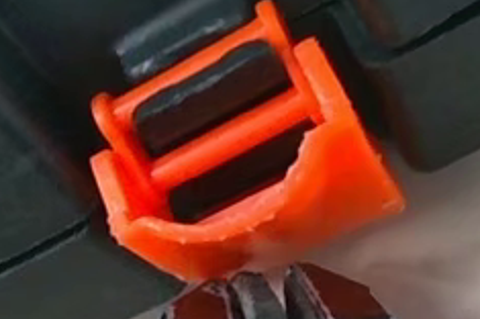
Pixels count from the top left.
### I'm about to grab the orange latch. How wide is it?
2.7 centimetres.

